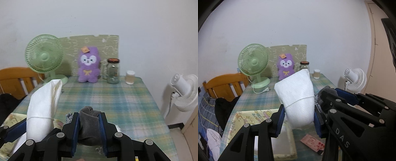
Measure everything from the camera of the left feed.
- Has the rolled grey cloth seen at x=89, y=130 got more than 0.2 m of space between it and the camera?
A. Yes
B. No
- B
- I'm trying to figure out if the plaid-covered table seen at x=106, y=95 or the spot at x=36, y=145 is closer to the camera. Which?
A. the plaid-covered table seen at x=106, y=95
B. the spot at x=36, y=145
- B
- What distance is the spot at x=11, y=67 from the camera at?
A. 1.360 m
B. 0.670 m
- B
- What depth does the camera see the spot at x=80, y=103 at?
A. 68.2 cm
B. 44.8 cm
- B
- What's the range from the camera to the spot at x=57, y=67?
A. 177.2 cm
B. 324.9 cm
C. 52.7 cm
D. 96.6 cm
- C
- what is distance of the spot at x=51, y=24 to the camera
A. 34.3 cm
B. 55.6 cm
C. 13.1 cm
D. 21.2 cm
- B
